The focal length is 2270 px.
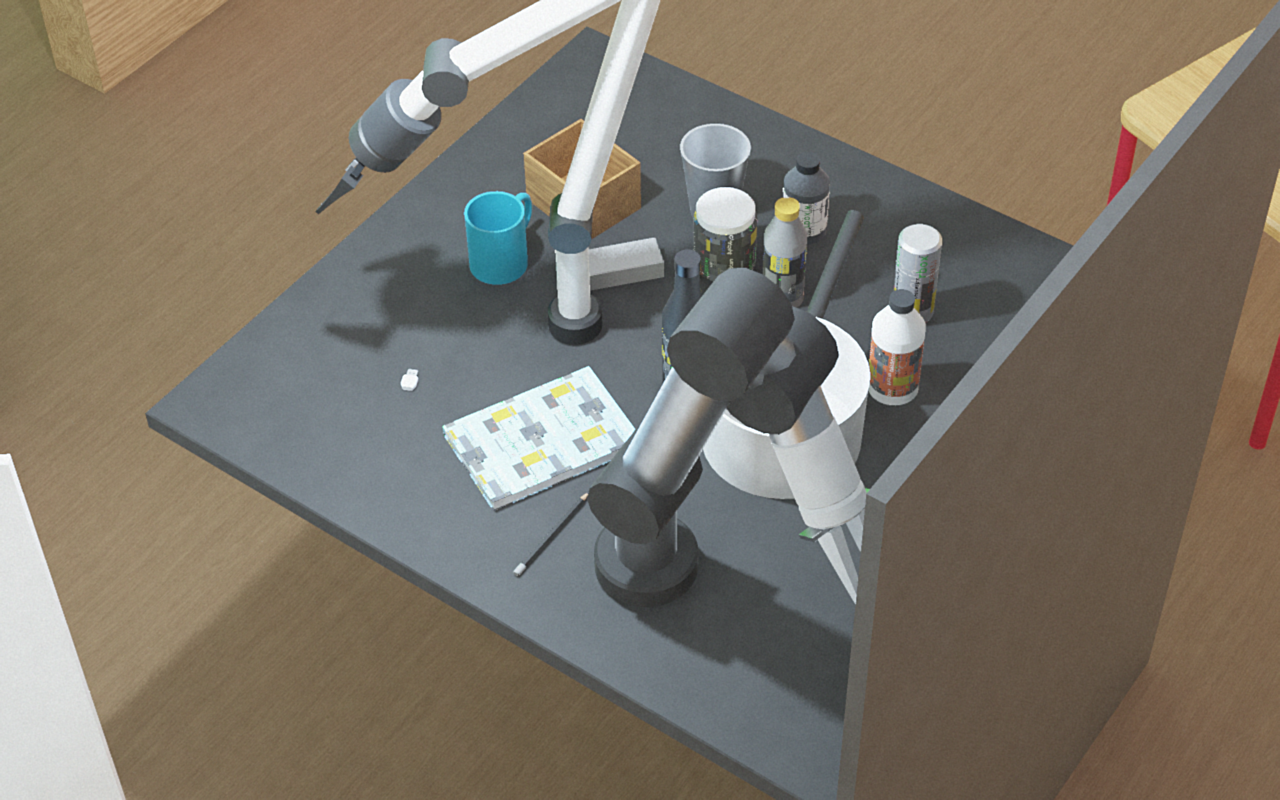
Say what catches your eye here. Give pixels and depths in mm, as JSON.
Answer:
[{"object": "mug", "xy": [498, 236], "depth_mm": 2877}, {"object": "can", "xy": [919, 266], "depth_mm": 2799}]

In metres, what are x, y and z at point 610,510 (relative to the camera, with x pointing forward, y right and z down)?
(2.497, -0.032, 0.121)

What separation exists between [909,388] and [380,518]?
2.169ft

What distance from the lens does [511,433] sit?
2747mm

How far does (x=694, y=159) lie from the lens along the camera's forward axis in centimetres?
299.4

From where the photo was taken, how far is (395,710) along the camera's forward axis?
341.5 centimetres

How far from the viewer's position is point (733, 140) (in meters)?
2.978

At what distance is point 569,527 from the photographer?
2.671 meters

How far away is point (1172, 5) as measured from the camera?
451.5cm

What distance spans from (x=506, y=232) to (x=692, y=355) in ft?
2.289

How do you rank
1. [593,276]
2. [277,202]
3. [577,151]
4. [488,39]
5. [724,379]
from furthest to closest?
[277,202], [593,276], [577,151], [488,39], [724,379]

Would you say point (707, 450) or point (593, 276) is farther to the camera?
point (593, 276)

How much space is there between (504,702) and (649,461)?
3.593ft

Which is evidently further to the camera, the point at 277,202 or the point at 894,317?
the point at 277,202

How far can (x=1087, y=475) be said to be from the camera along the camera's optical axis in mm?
2569

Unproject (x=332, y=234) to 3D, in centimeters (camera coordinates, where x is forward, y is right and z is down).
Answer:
(410.5, -55.6, -29.9)

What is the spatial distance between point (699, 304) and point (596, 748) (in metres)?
1.278

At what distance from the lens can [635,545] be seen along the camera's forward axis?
254.6cm
